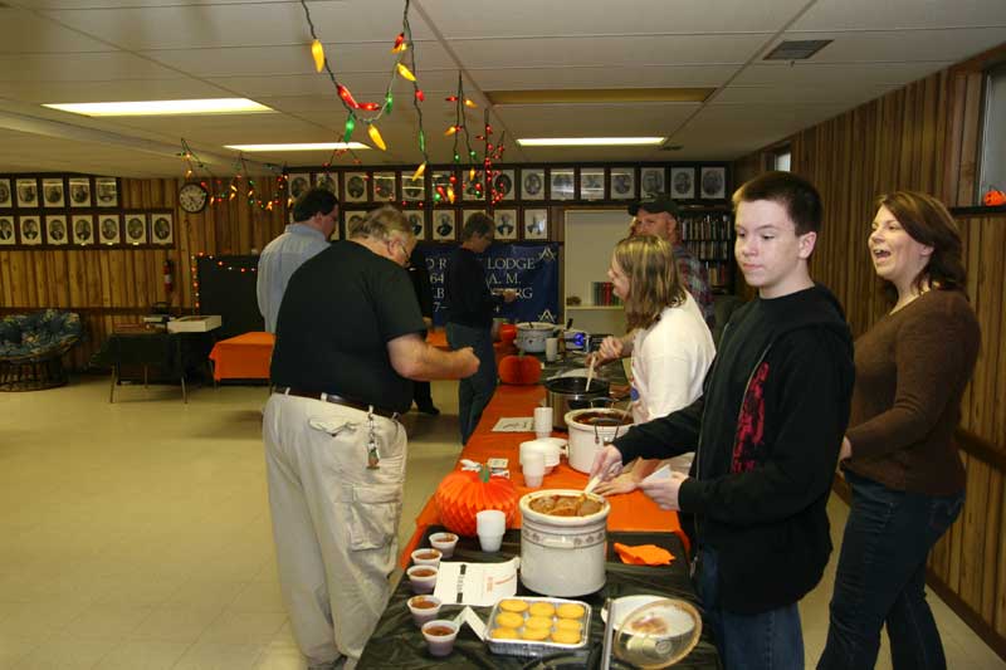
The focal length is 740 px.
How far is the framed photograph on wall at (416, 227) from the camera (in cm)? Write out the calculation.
Edge pixels: (414, 209), (416, 240)
Real size ≈ 37.5 cm
Apparent size = sqrt((416 - 414)^2 + (240 - 209)^2) = 31 px
Distance = focal length * real size / apparent size = 740 * 37.5 / 31 = 895.2 cm
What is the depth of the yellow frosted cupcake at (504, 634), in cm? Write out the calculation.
Edge pixels: (490, 633), (518, 634)
Real size ≈ 5.4 cm
Apparent size = sqrt((518 - 490)^2 + (634 - 633)^2) = 28 px
Distance = focal length * real size / apparent size = 740 * 5.4 / 28 = 142.7 cm
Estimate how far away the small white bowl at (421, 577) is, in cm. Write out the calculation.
Edge pixels: (406, 577), (437, 577)
Real size ≈ 7.1 cm
Apparent size = 437 - 406 = 31 px
Distance = focal length * real size / apparent size = 740 * 7.1 / 31 = 169.5 cm
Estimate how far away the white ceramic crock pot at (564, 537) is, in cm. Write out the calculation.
Edge pixels: (564, 488), (564, 597)
Real size ≈ 23.6 cm
Apparent size = 597 - 488 = 109 px
Distance = focal length * real size / apparent size = 740 * 23.6 / 109 = 160.2 cm
